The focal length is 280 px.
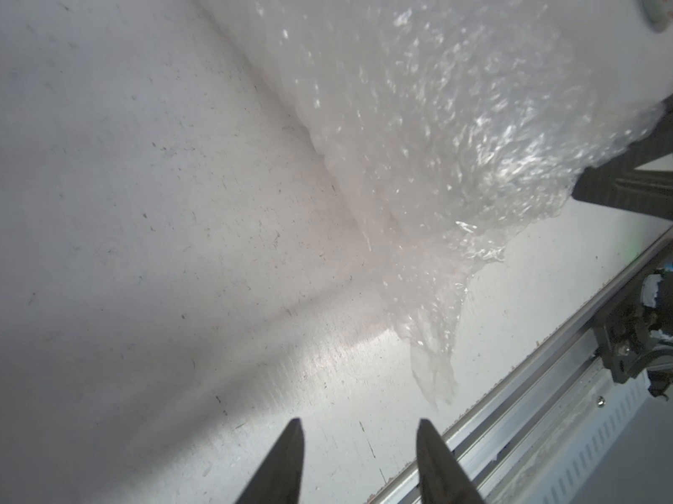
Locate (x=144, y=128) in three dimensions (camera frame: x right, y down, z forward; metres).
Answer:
(-0.087, -0.052, 0.127)

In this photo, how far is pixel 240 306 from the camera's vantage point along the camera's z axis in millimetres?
142

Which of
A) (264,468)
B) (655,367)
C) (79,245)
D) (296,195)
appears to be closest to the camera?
(264,468)

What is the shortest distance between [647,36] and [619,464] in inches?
17.51

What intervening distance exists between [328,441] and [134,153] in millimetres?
172

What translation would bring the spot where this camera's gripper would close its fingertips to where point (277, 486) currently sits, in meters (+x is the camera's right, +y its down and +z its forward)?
(-0.012, -0.002, -0.031)

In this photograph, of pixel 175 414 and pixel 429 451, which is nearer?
pixel 429 451

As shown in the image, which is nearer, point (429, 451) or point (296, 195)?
point (429, 451)

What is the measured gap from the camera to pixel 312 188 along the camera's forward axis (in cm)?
15.8

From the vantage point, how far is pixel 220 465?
136 mm

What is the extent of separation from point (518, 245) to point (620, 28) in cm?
28.0

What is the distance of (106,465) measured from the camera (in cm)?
11.7

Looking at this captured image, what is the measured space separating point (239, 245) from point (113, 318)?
0.061m

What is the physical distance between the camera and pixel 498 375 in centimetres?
22.4

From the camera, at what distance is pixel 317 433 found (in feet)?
0.520

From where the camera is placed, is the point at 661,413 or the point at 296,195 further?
the point at 661,413

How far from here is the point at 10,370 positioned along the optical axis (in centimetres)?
10.6

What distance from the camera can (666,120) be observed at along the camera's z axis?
4.13 inches

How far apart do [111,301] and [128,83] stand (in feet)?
0.298

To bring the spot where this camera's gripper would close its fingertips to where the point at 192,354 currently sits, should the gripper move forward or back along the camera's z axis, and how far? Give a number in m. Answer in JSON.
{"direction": "forward", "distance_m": 0.039}

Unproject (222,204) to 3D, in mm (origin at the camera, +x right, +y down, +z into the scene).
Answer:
(-56, -22, 140)

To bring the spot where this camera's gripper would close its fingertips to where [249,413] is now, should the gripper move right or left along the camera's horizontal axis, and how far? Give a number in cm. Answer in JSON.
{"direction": "left", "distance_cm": 4.3}

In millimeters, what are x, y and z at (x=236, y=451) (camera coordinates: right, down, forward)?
(-51, 95, 140)

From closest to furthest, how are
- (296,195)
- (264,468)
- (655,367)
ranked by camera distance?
(264,468) < (296,195) < (655,367)

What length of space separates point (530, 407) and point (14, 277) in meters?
0.333

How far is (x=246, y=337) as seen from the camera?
0.143 m

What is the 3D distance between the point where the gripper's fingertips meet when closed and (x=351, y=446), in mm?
94
